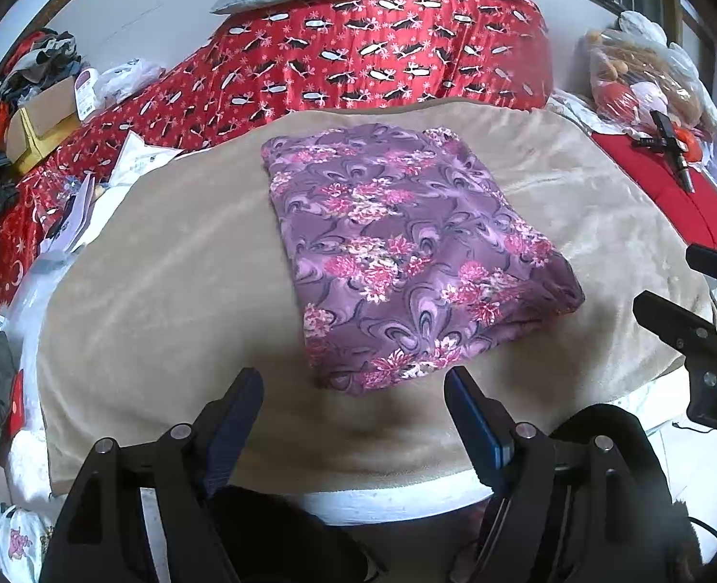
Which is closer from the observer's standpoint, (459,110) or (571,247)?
(571,247)

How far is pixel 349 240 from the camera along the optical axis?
219 mm

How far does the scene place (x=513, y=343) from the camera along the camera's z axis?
202 mm

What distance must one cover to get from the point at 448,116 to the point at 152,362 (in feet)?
1.803

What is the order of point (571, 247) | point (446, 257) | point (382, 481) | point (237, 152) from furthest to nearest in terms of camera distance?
point (237, 152), point (571, 247), point (446, 257), point (382, 481)

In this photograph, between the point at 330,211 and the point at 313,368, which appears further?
the point at 330,211

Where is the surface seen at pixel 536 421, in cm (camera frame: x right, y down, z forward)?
(13.2, 9.5, 17.5)

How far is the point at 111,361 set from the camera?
20.5 cm

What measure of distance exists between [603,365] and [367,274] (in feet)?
0.724

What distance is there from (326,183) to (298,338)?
142mm

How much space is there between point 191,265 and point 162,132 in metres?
0.514

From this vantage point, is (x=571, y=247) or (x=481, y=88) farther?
(x=481, y=88)

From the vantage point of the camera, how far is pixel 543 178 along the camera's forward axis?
0.315 m

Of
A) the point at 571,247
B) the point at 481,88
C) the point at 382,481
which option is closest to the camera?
the point at 382,481

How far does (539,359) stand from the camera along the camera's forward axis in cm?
19.5

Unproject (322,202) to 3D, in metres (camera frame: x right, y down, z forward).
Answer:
(-0.030, -0.075, 0.242)

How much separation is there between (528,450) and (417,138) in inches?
13.06

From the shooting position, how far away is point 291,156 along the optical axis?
30.1 cm

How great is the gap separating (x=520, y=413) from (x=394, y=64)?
0.625m

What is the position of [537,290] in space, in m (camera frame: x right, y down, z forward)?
(0.132, -0.001, 0.190)

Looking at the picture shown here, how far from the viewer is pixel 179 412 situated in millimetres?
185

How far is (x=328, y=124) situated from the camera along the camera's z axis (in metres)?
0.417

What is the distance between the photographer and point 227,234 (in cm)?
28.4
